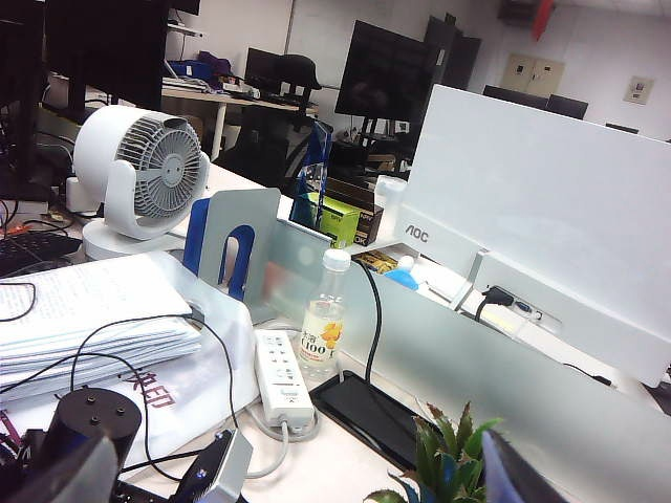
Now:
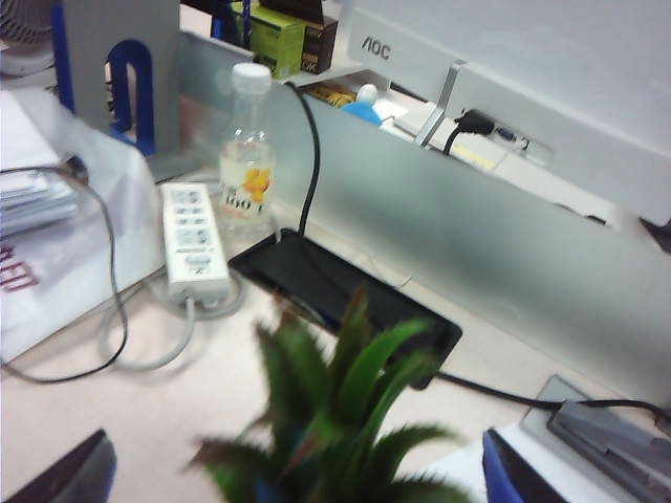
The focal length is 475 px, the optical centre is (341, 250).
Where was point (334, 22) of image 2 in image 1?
[381, 209]
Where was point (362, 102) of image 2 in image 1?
[401, 269]
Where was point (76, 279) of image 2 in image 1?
[202, 401]
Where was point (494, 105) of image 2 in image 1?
[513, 284]
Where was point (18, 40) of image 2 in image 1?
[149, 215]
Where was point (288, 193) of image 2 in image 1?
[349, 342]
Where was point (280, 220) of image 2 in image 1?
[342, 364]
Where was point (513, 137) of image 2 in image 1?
[529, 309]
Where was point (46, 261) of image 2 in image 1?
[179, 386]
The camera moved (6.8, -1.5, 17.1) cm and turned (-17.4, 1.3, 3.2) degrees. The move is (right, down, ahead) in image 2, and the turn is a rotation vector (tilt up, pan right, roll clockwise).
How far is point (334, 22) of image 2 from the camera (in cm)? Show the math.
Same point in image 1: (381, 209)
Lens distortion: small
With the camera's turn undone = (381, 209) rotated by (17.4, -1.3, -3.2) degrees = (366, 53)
Disparity in x = 366 - 334 = 32 px
Pixels from centre = 366 - 341 = 25 px
Depth = (focal length × move right - pixels from centre × move ahead) / disparity = (475 × 6.8 - 25 × 17.1) / 32 = (3230 - 427.5) / 32 = 2802.5 / 32 = 87.6 cm
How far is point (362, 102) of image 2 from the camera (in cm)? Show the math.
Same point in image 1: (401, 269)
Lens distortion: small
With the camera's turn undone = (401, 269) rotated by (17.4, -1.3, -3.2) degrees = (389, 119)
Disparity in x = 389 - 362 = 27 px
Pixels from centre = 389 - 341 = 48 px
Depth = (focal length × move right - pixels from centre × move ahead) / disparity = (475 × 6.8 - 48 × 17.1) / 27 = (3230 - 820.8) / 27 = 2409.2 / 27 = 89.2 cm
